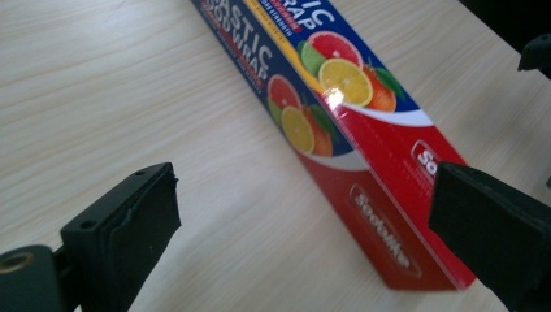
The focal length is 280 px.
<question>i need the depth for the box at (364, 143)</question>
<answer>14.1 cm, roughly.</answer>
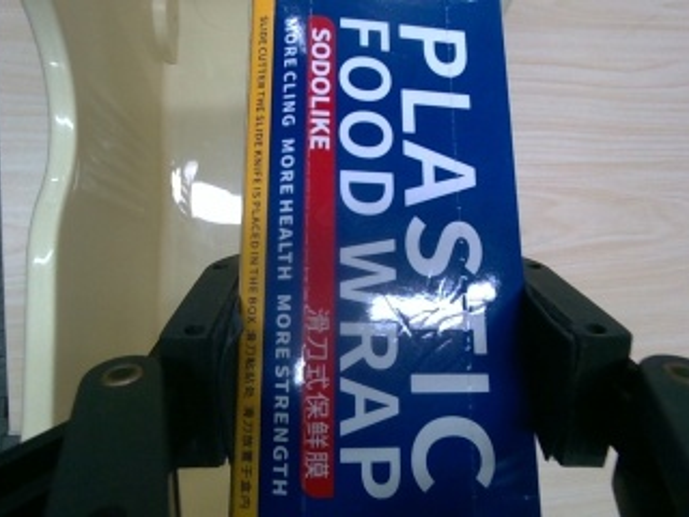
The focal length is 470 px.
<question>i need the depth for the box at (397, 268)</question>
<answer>9.2 cm, roughly.</answer>
